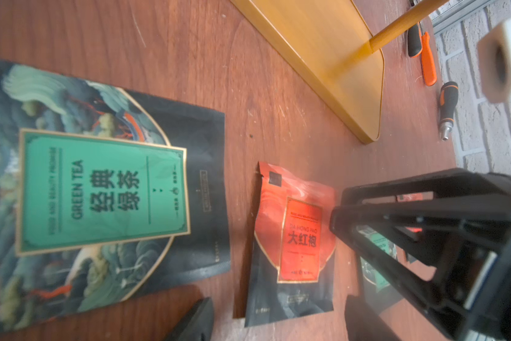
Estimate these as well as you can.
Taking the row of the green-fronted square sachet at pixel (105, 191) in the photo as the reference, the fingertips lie below it.
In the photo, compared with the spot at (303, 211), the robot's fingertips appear lower.
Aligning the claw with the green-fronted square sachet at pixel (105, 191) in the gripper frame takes 6.6 cm left and 5.2 cm up.
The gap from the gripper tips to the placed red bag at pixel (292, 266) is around 4.0 cm.
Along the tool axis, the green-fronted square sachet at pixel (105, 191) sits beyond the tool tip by 0.6 cm.
